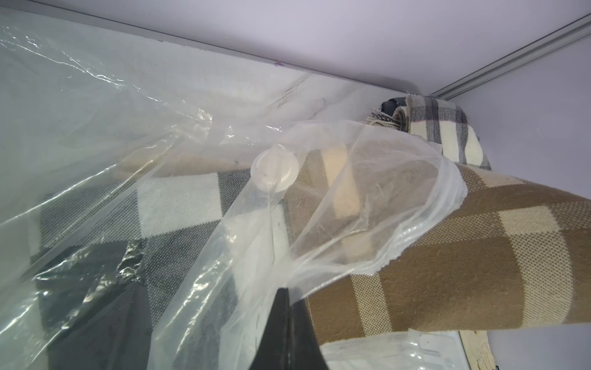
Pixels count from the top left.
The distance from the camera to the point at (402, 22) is 0.322 m.
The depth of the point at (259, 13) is 0.282 m.
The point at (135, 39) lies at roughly 0.254 m from the camera.
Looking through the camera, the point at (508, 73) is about 0.532 m away.
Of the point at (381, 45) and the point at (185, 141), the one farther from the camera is the point at (381, 45).
